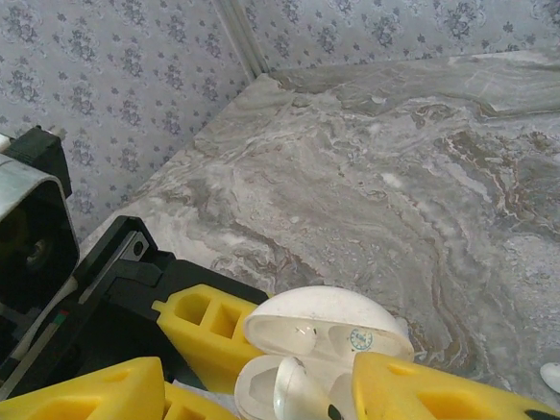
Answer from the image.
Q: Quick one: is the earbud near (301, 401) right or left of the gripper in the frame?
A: right
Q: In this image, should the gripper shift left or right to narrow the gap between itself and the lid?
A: right
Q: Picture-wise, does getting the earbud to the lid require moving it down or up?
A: up
